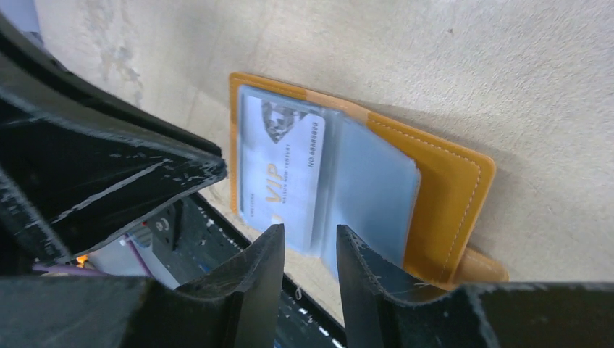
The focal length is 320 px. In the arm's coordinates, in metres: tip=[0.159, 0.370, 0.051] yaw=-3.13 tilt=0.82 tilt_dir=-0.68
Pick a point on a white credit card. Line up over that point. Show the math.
White credit card: at (282, 130)
Spot straight below the gripper: (341, 215)
Offset right in the image ~ -0.038 m
Offset up in the image ~ 0.041 m
Image right, in the arm's axes = (cos(yaw), sin(yaw)) = (cos(-3.13), sin(-3.13)) = (-1.000, -0.012)
Image up, in the arm's axes = (-sin(yaw), cos(yaw)) = (0.012, -1.000)
Move = offset right * image right + offset up * image up = -0.038 * (-1.000, -0.012) + 0.041 * (0.012, -1.000) = (0.038, -0.041) m
Goal = tip + move = (0.159, 0.370) + (0.038, -0.041) = (0.197, 0.329) m
Length of the move = sqrt(0.038**2 + (-0.041)**2) = 0.056 m
Already lined up (within 0.02 m)? 0.056 >= 0.02, so no
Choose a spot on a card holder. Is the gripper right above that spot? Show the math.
Card holder: at (457, 170)
Spot straight below the gripper: (341, 215)
Offset right in the image ~ 0.055 m
Offset up in the image ~ 0.036 m
Image right, in the arm's axes = (cos(yaw), sin(yaw)) = (cos(-3.13), sin(-3.13)) = (-1.000, -0.012)
Image up, in the arm's axes = (-sin(yaw), cos(yaw)) = (0.012, -1.000)
Move = offset right * image right + offset up * image up = 0.055 * (-1.000, -0.012) + 0.036 * (0.012, -1.000) = (-0.055, -0.037) m
Goal = tip + move = (0.159, 0.370) + (-0.055, -0.037) = (0.104, 0.333) m
Length of the move = sqrt((-0.055)**2 + (-0.037)**2) = 0.066 m
Lined up (within 0.02 m)? 0.066 >= 0.02, so no
